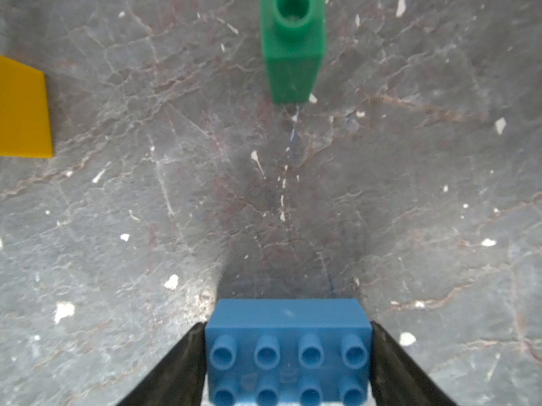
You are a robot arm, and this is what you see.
- Sliding a ruler held flat across the picture from its bottom edge upward, which of the blue brick at <288, 352> or the green brick at <295, 53> does the ruler reach first?
= the blue brick
- Assuming identical actual sizes, which would cover fewer pixels: the blue brick at <288, 352> or the green brick at <295, 53>?
= the blue brick
